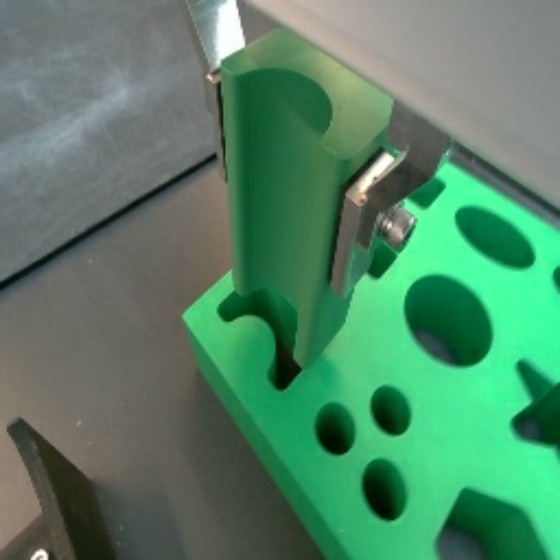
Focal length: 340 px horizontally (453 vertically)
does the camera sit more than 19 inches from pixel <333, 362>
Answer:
no
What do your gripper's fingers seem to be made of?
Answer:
They seem to be made of metal.
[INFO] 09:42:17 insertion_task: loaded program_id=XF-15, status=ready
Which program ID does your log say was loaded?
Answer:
The log says program ID XF-15 was loaded.
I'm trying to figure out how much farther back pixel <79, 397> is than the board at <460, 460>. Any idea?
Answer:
How much farther pixel <79, 397> is than the board at <460, 460> from the camera: 3.0 inches.
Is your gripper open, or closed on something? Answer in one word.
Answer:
Closed
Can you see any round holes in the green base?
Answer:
Yes, there are several round holes in the green base.
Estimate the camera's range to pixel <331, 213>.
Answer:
Relative to the camera, pixel <331, 213> sits at a depth of 4.7 inches.
